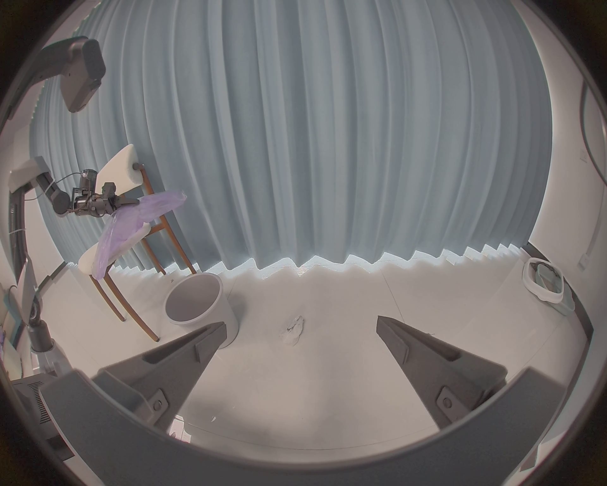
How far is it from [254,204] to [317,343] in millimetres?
642

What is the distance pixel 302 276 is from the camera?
2.596 feet

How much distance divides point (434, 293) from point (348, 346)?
1.635 feet

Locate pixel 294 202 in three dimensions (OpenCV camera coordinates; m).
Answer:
(-0.036, -0.181, 0.700)

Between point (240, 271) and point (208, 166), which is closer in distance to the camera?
point (208, 166)

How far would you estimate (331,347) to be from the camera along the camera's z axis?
50.3cm

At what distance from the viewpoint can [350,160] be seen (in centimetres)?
59.3

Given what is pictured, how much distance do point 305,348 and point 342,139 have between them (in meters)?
0.76

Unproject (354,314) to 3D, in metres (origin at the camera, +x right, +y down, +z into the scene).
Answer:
(0.204, 0.279, 0.606)

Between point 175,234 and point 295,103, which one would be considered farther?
point 175,234

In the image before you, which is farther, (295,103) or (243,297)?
(243,297)

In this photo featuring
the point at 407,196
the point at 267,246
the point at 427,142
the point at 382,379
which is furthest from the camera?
the point at 267,246

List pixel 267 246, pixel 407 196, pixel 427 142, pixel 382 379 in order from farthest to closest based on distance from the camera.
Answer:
pixel 267 246
pixel 407 196
pixel 427 142
pixel 382 379

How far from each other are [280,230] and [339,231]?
11.73 inches

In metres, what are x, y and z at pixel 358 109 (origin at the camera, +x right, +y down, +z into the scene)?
(0.198, -0.482, 0.464)

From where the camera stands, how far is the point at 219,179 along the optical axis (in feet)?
2.23

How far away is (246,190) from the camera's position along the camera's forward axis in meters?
0.69

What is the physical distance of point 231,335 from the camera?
522mm

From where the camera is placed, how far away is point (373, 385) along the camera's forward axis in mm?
380

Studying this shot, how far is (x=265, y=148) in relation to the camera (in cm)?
62.5

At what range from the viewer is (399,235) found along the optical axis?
0.79m

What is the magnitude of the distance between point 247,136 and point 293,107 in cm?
21.6

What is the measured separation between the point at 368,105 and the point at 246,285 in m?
0.91
